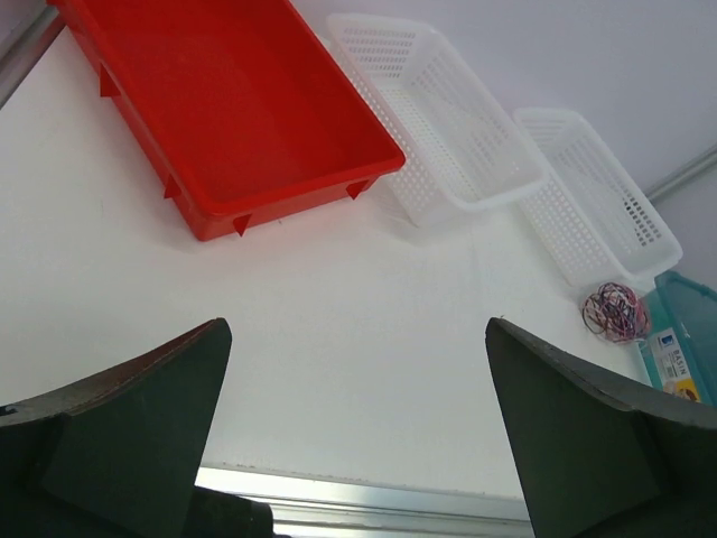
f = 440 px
Say whether point (525, 86) sits closer to the lens than point (298, 401) does. Yes or no?
no

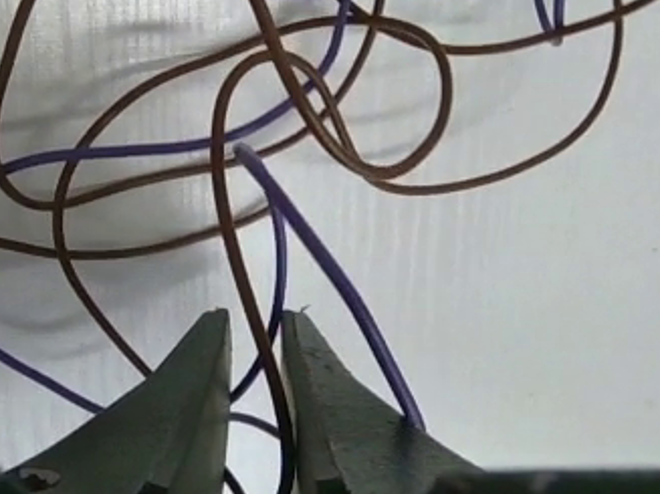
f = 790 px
Say whether point (166, 349) sits closer to the lens than point (598, 13) does. Yes or no?
yes

